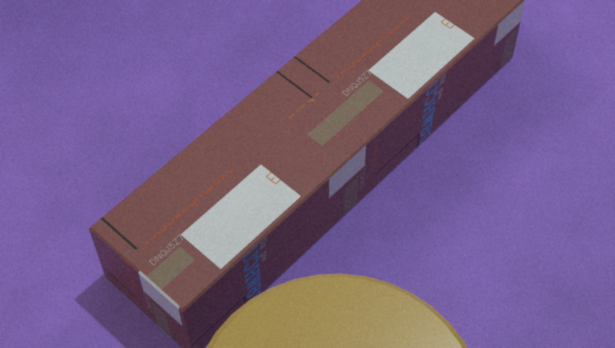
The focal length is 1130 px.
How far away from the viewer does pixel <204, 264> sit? 15.3 inches
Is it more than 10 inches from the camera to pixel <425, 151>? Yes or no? Yes
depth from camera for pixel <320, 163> 16.1 inches
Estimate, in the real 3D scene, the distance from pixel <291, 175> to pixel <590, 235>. 4.8 inches
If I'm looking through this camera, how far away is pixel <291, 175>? 16.0 inches
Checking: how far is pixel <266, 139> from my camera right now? 16.4 inches
